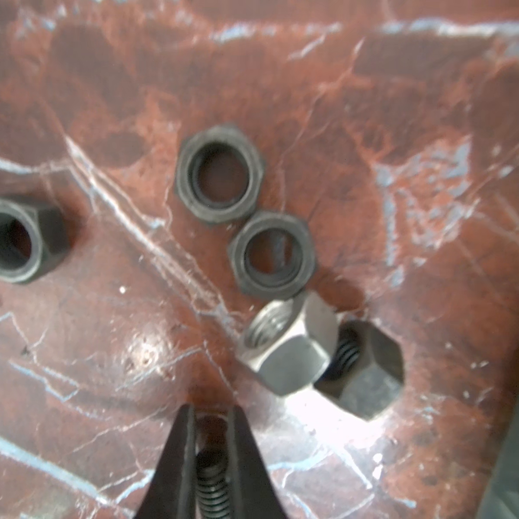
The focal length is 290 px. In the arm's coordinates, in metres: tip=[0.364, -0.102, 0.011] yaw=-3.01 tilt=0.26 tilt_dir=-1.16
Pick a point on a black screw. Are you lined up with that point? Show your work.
Black screw: pixel (210, 476)
Going straight down, the gripper lands at: (215, 418)
Gap right in the image ≈ -0.001 m
Gap up in the image ≈ -0.013 m
Image right, in the arm's axes = (cos(yaw), sin(yaw)) = (cos(-3.01), sin(-3.01)) = (-0.991, -0.131)
Image up, in the arm's axes = (-sin(yaw), cos(yaw)) = (0.131, -0.991)
Move = gap right × image right + gap up × image up = -0.001 × (-0.991, -0.131) + (-0.013) × (0.131, -0.991) = (-0.001, 0.013) m
Goal = tip + move = (0.364, -0.102) + (-0.001, 0.013) = (0.363, -0.089) m
Length of the move = √((-0.001)² + 0.013²) = 0.013 m
Lined up (within 0.02 m)? 0.013 < 0.02, so yes
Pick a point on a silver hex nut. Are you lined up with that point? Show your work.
Silver hex nut: pixel (290, 347)
Going straight down, the gripper lands at: (215, 418)
Gap right in the image ≈ 0.018 m
Gap up in the image ≈ 0.038 m
Image right, in the arm's axes = (cos(yaw), sin(yaw)) = (cos(-3.01), sin(-3.01)) = (-0.991, -0.131)
Image up, in the arm's axes = (-sin(yaw), cos(yaw)) = (0.131, -0.991)
Move = gap right × image right + gap up × image up = 0.018 × (-0.991, -0.131) + 0.038 × (0.131, -0.991) = (-0.013, -0.040) m
Goal = tip + move = (0.364, -0.102) + (-0.013, -0.040) = (0.351, -0.142) m
Length of the move = √((-0.013)² + (-0.040)²) = 0.042 m
Lined up (within 0.02 m)? 0.042 ≥ 0.02, so no
